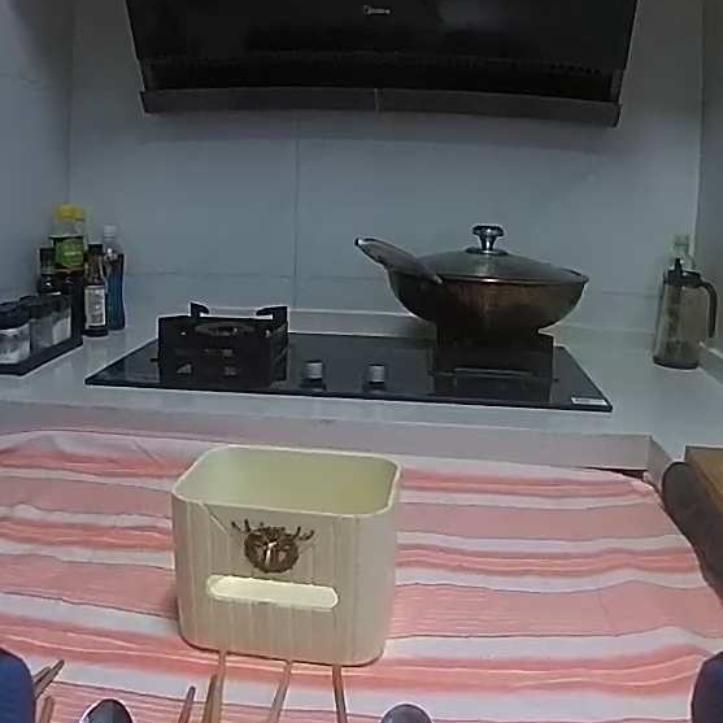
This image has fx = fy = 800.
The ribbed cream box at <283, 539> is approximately 160 millimetres in width.
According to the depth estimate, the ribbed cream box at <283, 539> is 548 millimetres from the camera.
